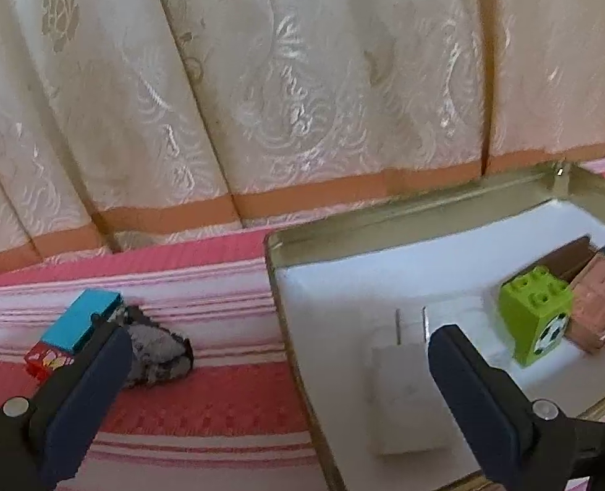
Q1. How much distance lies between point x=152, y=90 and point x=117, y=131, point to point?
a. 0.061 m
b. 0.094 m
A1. a

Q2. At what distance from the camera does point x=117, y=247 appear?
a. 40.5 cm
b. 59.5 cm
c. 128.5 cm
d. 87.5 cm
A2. a

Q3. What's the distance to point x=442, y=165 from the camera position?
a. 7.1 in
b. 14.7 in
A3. b

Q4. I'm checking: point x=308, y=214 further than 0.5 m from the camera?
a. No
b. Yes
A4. a

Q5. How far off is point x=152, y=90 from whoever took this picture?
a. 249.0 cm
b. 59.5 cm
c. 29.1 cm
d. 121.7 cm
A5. c

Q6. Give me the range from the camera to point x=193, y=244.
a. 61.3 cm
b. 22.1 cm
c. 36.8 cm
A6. c

